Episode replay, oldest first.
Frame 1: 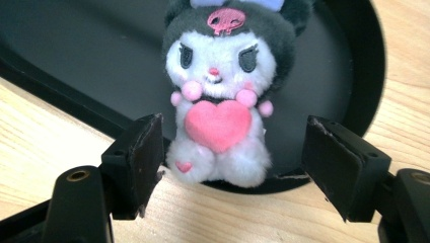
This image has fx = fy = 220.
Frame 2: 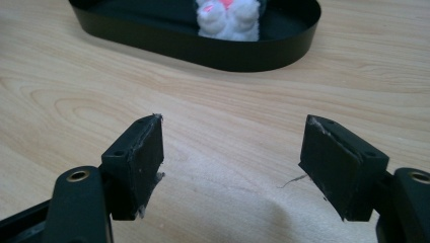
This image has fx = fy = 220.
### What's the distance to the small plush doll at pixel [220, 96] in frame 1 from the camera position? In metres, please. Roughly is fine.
0.11 m

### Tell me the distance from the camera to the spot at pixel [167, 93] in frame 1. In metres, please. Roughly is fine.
0.15 m

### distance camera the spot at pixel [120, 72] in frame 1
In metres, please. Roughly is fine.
0.16 m

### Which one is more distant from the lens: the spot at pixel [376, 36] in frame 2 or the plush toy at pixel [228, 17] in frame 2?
The spot at pixel [376, 36] in frame 2

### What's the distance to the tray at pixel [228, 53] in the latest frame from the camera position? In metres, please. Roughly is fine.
0.19 m

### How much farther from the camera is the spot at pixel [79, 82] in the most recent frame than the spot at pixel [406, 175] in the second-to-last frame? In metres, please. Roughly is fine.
0.13 m

